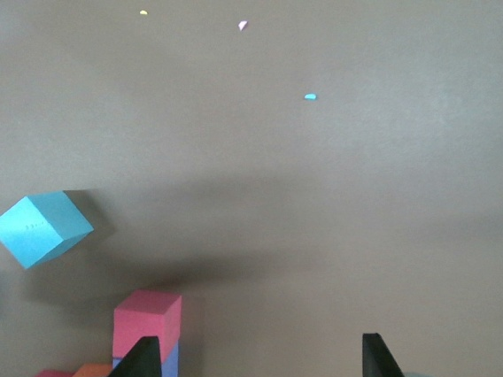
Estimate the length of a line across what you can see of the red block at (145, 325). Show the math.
Real size ~ 7.9 cm
Edges: (114, 324), (180, 327)
Size in the image = sqrt((180 - 114)**2 + (327 - 324)**2) = 66 px
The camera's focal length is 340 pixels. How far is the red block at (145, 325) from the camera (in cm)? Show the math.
Distance from the camera = focal length * real size / size in the image = 340 * 7.9 / 66 = 40.7 cm
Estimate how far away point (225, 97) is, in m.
0.391
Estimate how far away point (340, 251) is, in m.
0.418
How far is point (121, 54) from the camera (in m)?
0.388
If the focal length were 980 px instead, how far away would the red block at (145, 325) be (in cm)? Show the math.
Distance from the camera = focal length * real size / size in the image = 980 * 7.9 / 66 = 117.3 cm
